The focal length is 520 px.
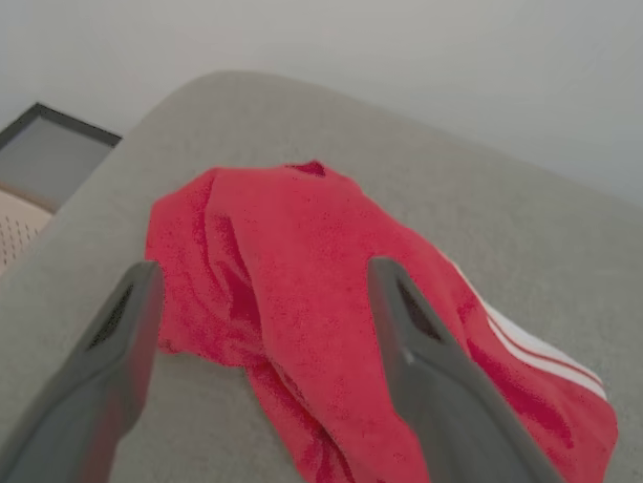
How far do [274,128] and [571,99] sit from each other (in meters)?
0.331

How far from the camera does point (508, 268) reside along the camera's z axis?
1.161ft

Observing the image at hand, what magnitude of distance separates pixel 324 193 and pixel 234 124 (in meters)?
0.177

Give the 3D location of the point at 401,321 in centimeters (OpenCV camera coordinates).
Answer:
(1.3, 1.3, 8.9)

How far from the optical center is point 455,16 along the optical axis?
510 mm

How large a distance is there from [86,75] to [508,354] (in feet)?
2.277

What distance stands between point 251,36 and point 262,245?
0.441 metres

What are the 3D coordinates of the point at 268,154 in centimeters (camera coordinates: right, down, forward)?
(-4.0, -6.4, 37.9)

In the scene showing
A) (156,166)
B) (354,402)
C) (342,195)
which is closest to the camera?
(354,402)

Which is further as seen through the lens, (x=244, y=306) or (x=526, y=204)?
(x=526, y=204)

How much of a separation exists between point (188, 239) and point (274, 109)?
19.7 cm

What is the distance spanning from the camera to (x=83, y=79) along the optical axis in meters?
0.728

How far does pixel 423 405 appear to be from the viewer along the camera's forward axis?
80 millimetres

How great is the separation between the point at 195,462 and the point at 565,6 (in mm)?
489

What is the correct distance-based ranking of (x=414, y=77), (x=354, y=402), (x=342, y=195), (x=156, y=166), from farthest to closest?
(x=414, y=77), (x=156, y=166), (x=342, y=195), (x=354, y=402)

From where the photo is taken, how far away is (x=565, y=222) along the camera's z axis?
0.407 metres

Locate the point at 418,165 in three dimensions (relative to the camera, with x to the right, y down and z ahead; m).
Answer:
(0.075, -0.060, 0.409)

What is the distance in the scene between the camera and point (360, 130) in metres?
0.426

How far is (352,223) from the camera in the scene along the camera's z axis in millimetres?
246

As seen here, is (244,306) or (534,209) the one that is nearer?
(244,306)

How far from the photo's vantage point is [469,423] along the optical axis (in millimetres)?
73

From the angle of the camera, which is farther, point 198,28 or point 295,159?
point 198,28

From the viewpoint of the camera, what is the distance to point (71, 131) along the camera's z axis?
0.818 metres
